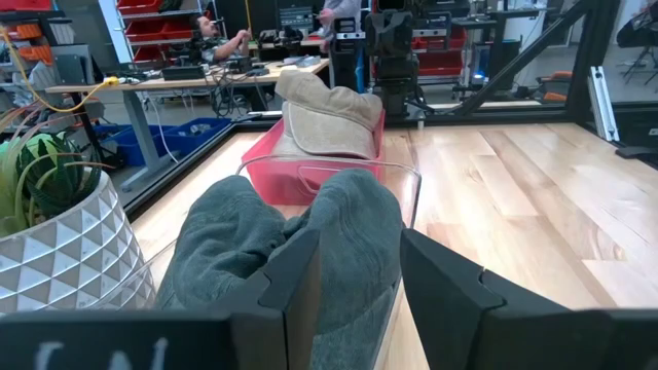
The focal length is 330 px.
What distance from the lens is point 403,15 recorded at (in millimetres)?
492

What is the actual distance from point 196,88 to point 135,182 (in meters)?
1.188

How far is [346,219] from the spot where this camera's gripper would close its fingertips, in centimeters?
7.8

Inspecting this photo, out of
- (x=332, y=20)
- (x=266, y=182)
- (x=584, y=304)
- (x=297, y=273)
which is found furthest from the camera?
(x=332, y=20)

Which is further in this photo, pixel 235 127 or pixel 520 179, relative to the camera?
pixel 235 127

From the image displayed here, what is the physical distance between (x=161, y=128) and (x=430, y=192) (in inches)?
134.01

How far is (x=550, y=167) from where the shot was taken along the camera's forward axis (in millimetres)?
505

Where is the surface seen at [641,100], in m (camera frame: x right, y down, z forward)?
(0.644, -0.184, 0.687)

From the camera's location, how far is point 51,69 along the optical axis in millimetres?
2637

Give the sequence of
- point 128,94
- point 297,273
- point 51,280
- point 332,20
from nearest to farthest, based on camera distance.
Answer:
1. point 297,273
2. point 51,280
3. point 332,20
4. point 128,94

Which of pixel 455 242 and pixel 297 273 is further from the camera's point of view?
pixel 455 242

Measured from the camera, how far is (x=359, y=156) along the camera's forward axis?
1.507 feet

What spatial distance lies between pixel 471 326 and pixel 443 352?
1.7 cm

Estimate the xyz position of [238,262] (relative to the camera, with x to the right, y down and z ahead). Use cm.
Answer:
(-5.4, 4.3, 19.2)

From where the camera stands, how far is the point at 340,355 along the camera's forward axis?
17.1 centimetres

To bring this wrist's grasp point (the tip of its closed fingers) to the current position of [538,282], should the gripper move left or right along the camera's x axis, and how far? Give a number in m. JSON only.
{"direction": "right", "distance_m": 0.176}

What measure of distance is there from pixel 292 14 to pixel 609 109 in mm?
2908

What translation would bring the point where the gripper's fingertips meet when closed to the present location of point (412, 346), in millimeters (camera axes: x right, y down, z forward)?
(50, 99, 138)

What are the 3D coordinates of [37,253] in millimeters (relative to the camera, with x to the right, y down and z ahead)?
(-188, 41, 211)

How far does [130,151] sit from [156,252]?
3.303 metres

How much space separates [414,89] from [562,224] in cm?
44.8

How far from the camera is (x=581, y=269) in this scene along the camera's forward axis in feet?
1.011

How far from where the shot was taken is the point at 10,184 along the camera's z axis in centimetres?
20.5

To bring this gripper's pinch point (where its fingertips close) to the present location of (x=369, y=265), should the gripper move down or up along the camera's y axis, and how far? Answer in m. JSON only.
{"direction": "down", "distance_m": 0.023}

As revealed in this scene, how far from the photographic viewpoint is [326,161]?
1.416 ft

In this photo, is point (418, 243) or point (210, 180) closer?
point (418, 243)

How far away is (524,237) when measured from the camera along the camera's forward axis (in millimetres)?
356
